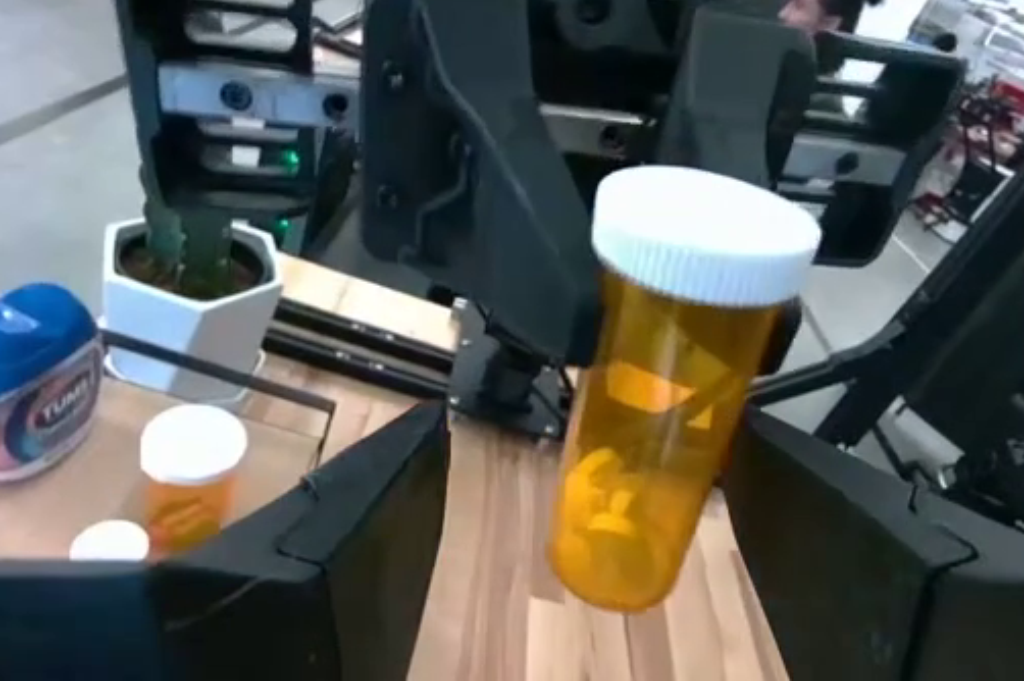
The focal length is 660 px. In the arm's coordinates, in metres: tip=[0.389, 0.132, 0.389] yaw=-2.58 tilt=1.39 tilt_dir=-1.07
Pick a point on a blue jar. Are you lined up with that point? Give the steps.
Blue jar: pixel (21, 388)
Going straight down, the gripper lands at: (597, 434)
Error right in the image ≈ -0.198 m
Error up in the image ≈ 0.157 m
Image right, in the arm's axes = (cos(yaw), sin(yaw)) = (cos(-2.58), sin(-2.58)) = (-0.846, -0.533)
Image up, in the arm's axes = (-sin(yaw), cos(yaw)) = (0.533, -0.846)
Move = error right × image right + error up × image up = -0.198 × (-0.846, -0.533) + 0.157 × (0.533, -0.846) = (0.251, -0.027) m
New position = tip + move = (0.389, 0.132) + (0.251, -0.027) = (0.640, 0.105) m
Distance to move = √(0.251² + (-0.027)²) = 0.252 m
Lined up (within 0.02 m)? 0.252 ≥ 0.02, so no
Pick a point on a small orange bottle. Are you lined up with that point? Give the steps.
Small orange bottle: pixel (188, 472)
Going straight down, the gripper lands at: (597, 434)
Error right in the image ≈ -0.113 m
Error up in the image ≈ 0.137 m, after correcting for the viewing angle (in raw pixels, the point is below the landing spot)
Image right, in the arm's axes = (cos(yaw), sin(yaw)) = (cos(-2.58), sin(-2.58)) = (-0.846, -0.533)
Image up, in the arm's axes = (-sin(yaw), cos(yaw)) = (0.533, -0.846)
Move = error right × image right + error up × image up = -0.113 × (-0.846, -0.533) + 0.137 × (0.533, -0.846) = (0.169, -0.056) m
New position = tip + move = (0.389, 0.132) + (0.169, -0.056) = (0.558, 0.076) m
Distance to move = √(0.169² + (-0.056)²) = 0.178 m
Lined up (within 0.02 m)? 0.178 ≥ 0.02, so no
